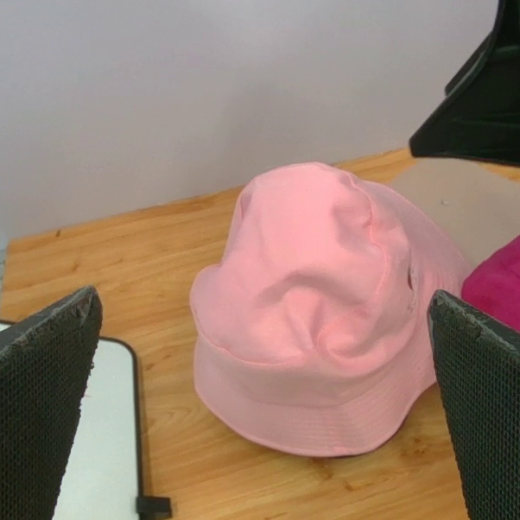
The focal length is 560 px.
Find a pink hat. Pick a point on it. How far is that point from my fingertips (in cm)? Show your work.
Where the fingertips would meet: pixel (262, 304), depth ~ 14.9 cm
Pink hat: pixel (313, 359), depth ~ 37.5 cm
Ahead = object depth - fingertip depth = 37.5 - 14.9 = 22.6 cm
Right of the fingertips ~ 3.3 cm
Down from the fingertips ~ 6.6 cm
Straight-line distance = sqrt(ahead**2 + right**2 + down**2) = sqrt(22.6**2 + 3.3**2 + 6.6**2) = 23.8 cm
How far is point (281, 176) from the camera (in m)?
0.417
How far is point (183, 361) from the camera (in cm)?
60.8
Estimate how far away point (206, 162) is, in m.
0.772
